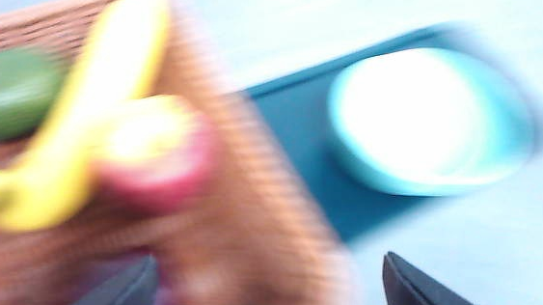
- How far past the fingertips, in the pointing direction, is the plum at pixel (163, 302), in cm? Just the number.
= 9.0
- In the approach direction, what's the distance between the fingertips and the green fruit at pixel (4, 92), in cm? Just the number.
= 18.0
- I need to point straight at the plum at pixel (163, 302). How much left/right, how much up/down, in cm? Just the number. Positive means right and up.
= (-5.9, -8.3)
